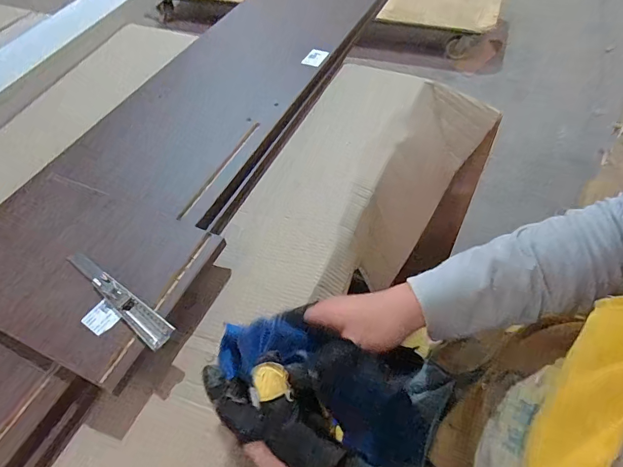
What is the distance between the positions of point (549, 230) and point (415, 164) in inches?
17.36

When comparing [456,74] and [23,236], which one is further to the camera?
[456,74]

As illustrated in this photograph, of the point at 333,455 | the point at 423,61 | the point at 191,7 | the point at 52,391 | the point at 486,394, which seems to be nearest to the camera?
the point at 333,455

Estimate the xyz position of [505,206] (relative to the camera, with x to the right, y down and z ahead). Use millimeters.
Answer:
(782, -107, 1615)

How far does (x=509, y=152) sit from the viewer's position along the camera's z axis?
5.663ft

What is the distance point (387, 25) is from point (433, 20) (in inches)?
15.16

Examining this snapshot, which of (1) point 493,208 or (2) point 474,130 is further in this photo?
(1) point 493,208

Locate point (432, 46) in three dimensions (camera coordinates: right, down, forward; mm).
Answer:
(613, -946, 2027)

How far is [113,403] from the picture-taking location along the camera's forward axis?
0.477m

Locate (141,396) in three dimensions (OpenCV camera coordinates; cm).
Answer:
(-20.7, 19.8, 48.8)

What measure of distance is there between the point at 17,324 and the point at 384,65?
2.037 metres

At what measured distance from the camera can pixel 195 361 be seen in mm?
499

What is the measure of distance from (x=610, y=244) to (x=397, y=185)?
0.412m

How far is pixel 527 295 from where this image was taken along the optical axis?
0.347 m

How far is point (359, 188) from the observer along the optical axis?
640 mm

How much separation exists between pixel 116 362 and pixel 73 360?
0.054m

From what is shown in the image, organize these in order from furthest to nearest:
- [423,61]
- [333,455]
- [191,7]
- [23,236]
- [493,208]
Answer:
[191,7] → [423,61] → [493,208] → [23,236] → [333,455]

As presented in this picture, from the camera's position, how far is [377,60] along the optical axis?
211.8cm

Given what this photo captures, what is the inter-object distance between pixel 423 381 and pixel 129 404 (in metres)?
0.346

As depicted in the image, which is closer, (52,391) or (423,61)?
(52,391)

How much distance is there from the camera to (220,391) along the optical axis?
1.173 ft

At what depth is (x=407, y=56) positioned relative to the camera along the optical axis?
205.0cm

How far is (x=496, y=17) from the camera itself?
2.140 meters
